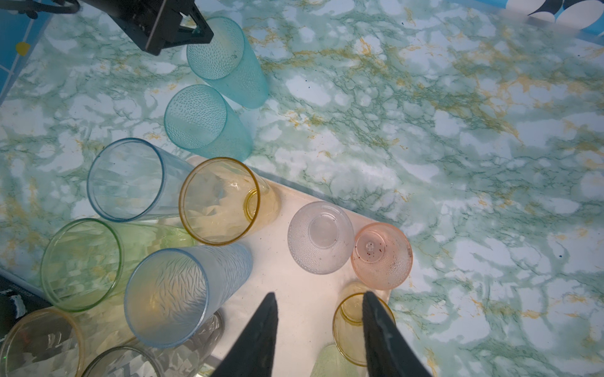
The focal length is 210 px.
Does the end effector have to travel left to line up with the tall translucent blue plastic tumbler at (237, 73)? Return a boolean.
True

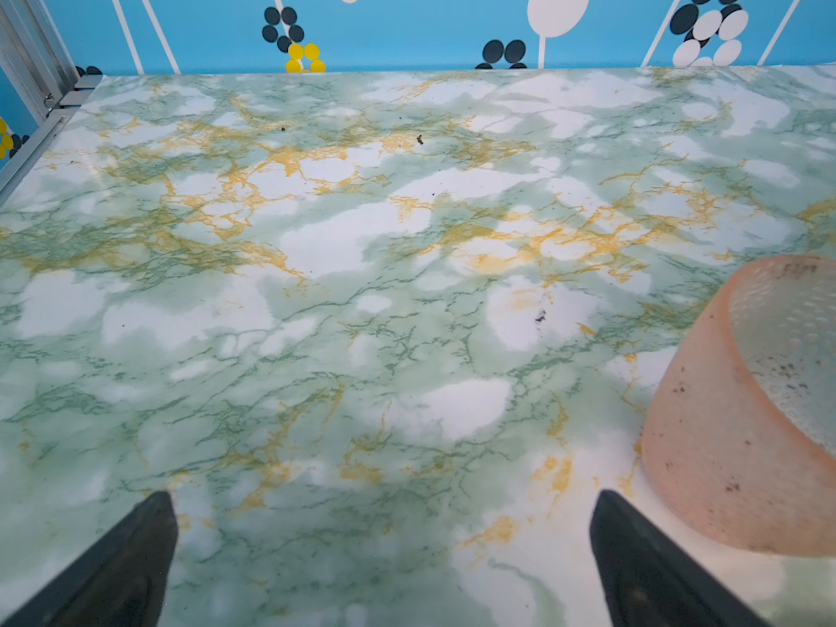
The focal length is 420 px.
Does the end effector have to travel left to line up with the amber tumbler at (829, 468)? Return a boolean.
False

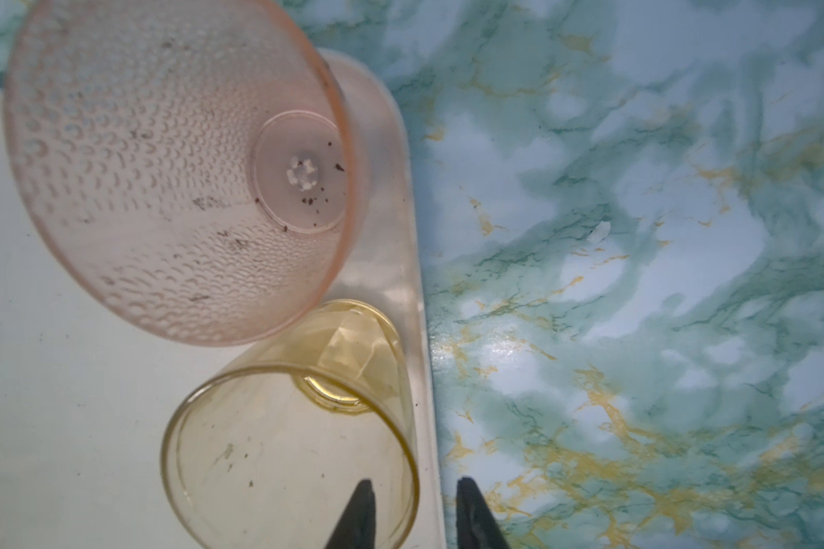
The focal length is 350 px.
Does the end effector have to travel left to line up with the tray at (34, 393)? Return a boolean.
True

